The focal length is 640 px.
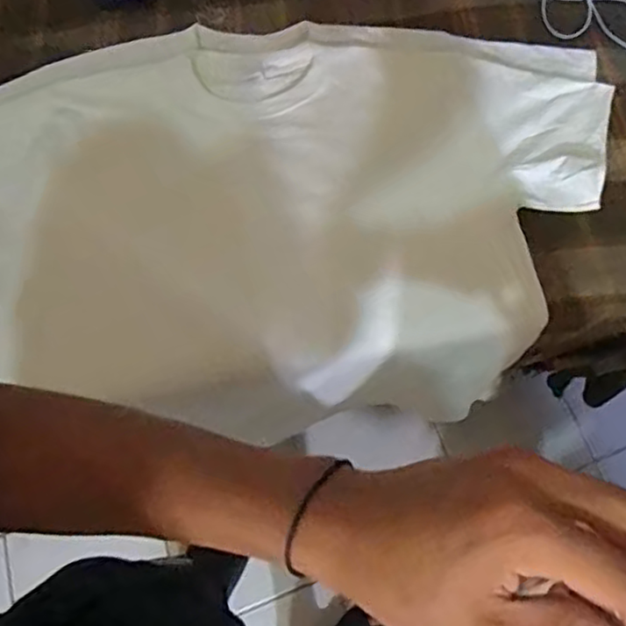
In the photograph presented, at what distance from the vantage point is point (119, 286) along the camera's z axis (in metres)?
0.74

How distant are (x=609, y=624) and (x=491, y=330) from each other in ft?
1.54

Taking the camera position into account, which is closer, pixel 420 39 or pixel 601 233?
pixel 601 233

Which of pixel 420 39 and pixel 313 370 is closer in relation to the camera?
pixel 313 370

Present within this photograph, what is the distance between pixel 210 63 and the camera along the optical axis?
80.3 cm

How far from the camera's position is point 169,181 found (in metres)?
0.77

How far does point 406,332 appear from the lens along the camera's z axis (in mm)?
709

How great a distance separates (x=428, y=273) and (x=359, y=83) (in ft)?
0.90

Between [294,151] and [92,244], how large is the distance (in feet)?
0.85

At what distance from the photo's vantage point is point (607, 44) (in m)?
0.80

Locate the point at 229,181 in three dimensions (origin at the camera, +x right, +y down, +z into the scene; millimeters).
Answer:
(-99, -161, 766)

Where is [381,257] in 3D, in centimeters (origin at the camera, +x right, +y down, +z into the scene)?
(8.1, -6.7, 72.4)

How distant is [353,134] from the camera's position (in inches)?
30.36

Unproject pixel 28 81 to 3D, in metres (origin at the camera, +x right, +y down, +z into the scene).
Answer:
(-0.362, -0.301, 0.821)

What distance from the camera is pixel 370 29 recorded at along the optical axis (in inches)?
32.29

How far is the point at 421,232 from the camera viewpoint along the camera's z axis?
72.5 centimetres

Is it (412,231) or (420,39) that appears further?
(420,39)

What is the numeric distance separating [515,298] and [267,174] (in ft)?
1.07

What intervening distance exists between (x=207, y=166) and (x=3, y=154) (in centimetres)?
24.8

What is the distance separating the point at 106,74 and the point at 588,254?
636 millimetres

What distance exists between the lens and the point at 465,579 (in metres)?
0.24
